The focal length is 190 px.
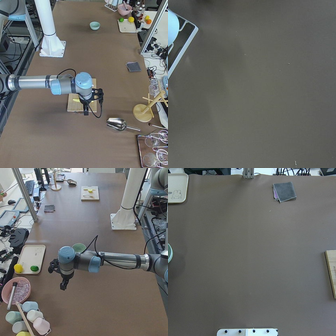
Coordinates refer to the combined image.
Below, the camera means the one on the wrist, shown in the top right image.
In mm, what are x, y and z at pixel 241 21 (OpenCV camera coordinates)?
(-19, -115, 342)

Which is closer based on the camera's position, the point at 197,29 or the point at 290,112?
the point at 290,112

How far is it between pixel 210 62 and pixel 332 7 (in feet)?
0.768

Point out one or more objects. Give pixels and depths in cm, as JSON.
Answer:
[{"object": "rack", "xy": [170, 71], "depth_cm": 37.1}]

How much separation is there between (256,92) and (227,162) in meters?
0.133

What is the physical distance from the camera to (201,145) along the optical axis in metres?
0.334

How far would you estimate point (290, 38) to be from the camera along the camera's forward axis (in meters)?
0.327

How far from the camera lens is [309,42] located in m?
0.322

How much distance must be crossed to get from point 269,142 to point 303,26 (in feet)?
0.688

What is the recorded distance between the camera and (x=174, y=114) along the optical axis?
34.4 centimetres

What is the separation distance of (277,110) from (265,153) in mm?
76

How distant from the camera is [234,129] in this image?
12.99 inches

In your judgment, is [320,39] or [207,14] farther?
[207,14]

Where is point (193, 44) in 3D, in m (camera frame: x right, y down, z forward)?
(-0.112, -0.075, 0.353)

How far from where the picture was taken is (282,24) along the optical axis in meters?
0.331

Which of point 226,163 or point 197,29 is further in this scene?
point 197,29

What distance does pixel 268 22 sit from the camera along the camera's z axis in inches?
13.15

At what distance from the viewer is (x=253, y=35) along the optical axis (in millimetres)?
337
